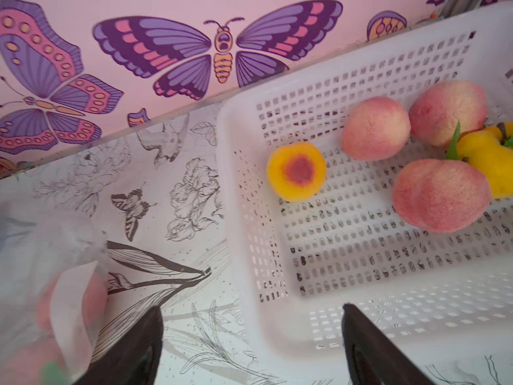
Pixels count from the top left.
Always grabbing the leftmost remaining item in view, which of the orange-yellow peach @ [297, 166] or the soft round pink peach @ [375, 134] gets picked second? The soft round pink peach.
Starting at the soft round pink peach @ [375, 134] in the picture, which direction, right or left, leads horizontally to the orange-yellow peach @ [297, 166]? Left.
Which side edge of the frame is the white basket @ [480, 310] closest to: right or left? Right.
